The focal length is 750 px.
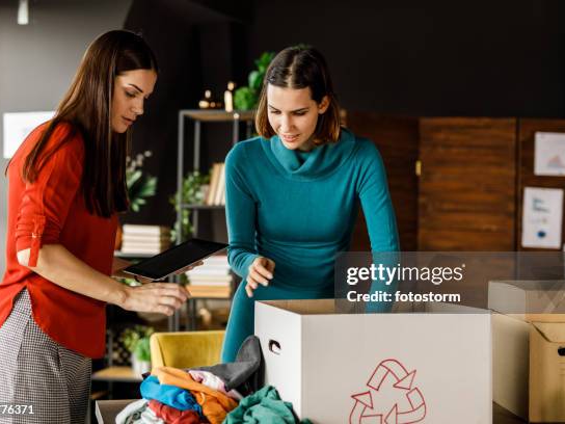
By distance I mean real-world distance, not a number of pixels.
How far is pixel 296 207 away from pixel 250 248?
0.14 meters

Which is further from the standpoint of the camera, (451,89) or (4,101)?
(451,89)

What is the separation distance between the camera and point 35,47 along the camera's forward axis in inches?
182

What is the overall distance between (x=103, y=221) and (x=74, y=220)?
2.9 inches

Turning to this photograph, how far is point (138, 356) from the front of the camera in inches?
178

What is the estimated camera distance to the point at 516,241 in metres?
5.14

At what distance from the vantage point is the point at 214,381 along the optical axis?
4.36ft

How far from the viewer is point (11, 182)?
1416 mm

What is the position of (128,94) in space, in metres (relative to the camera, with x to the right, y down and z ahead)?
(-0.31, -0.24, 1.51)

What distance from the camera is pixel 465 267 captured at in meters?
1.35

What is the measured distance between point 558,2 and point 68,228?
5295 millimetres

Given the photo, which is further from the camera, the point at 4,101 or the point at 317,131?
the point at 4,101

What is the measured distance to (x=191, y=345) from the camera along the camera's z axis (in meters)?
2.52

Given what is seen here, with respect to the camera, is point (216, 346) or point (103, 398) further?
point (103, 398)

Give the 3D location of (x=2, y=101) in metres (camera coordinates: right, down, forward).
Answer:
(-1.73, -0.68, 4.59)

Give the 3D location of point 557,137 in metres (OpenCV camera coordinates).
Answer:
(1.87, -0.51, 5.10)

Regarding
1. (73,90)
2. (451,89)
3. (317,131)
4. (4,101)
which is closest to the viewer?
(73,90)

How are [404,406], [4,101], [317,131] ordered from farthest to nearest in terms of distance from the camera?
[4,101] → [317,131] → [404,406]

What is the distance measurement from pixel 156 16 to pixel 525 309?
422 centimetres

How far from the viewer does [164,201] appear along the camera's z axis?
5.49 meters

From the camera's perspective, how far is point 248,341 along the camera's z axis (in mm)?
1457

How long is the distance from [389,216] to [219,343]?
1032 millimetres

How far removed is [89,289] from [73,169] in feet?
0.75
